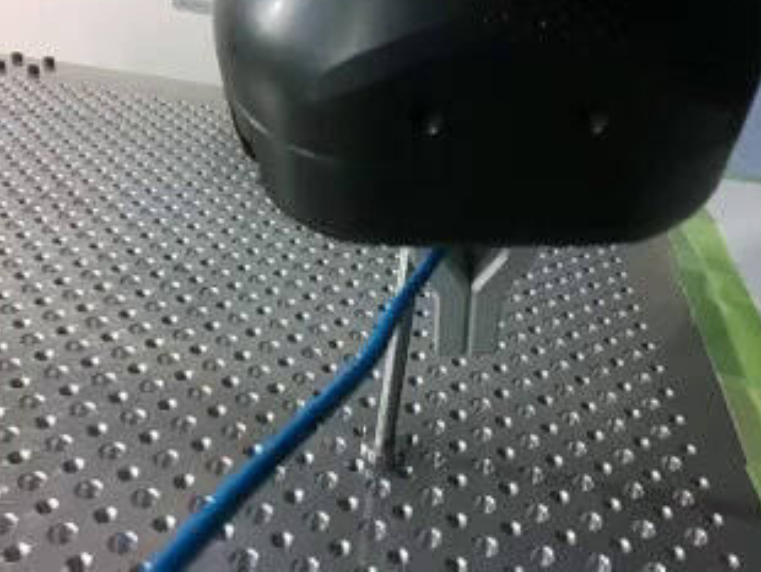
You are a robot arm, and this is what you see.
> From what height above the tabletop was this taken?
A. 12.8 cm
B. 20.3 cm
B. 20.3 cm
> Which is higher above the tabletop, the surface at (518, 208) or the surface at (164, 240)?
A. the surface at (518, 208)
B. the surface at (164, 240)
A. the surface at (518, 208)
